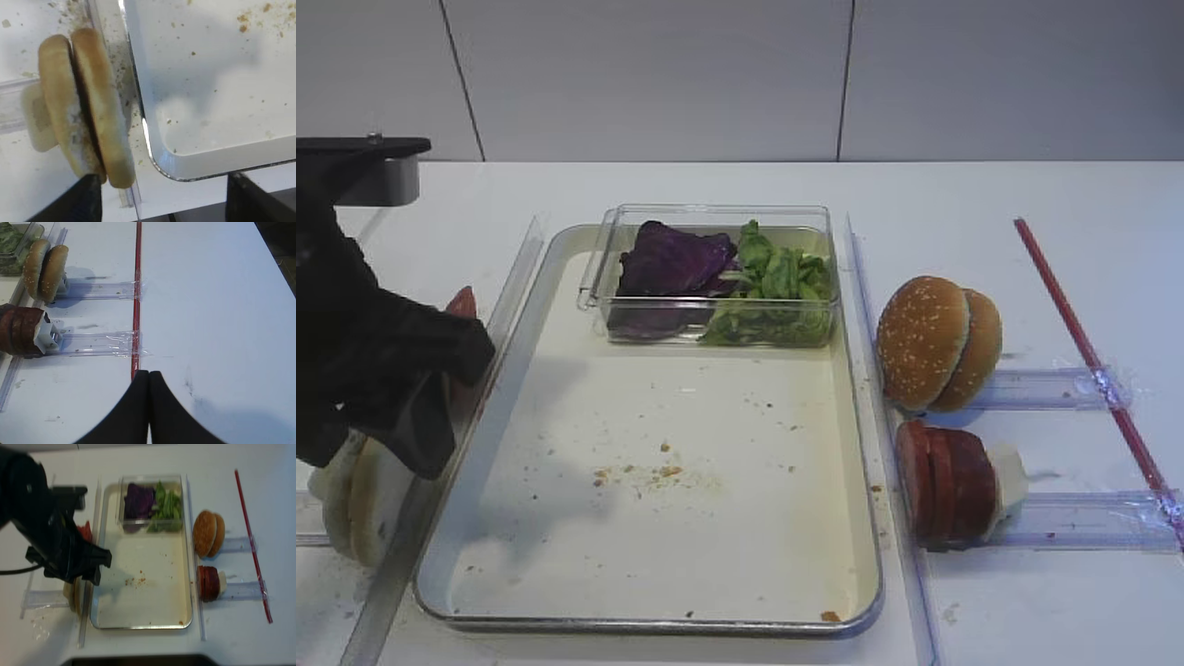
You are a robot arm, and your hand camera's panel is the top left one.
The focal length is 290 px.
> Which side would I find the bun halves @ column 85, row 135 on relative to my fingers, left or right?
Left.
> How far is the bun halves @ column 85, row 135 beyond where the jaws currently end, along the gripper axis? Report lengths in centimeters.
Around 2.4 cm.
